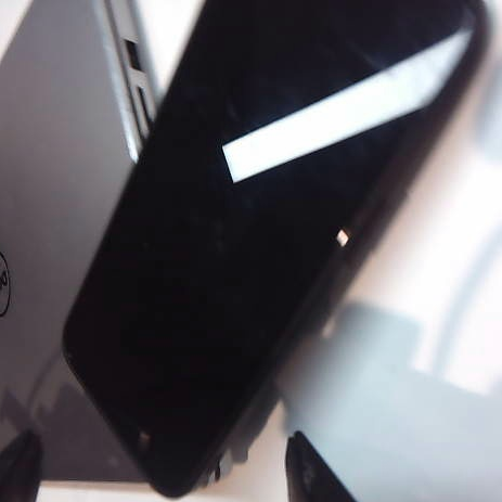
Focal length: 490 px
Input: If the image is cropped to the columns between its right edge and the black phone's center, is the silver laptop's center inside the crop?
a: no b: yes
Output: a
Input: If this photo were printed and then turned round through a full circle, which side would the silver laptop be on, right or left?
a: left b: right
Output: a
